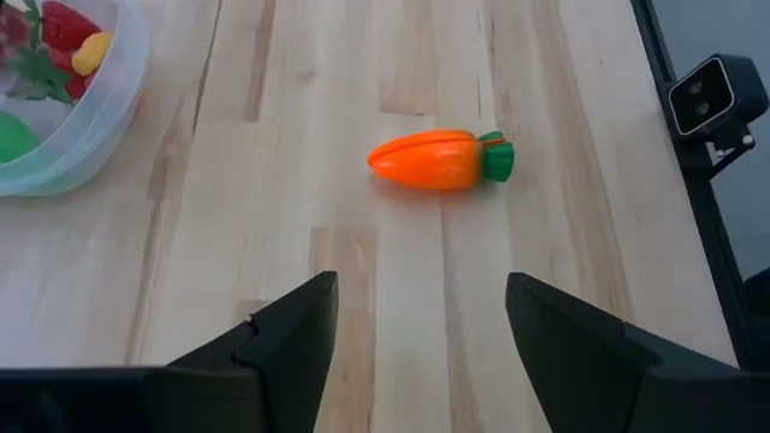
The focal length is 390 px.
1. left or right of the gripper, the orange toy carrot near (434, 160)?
Looks like right.
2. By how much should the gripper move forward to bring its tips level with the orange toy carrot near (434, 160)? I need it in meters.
The orange toy carrot near (434, 160) is 0.144 meters ahead.
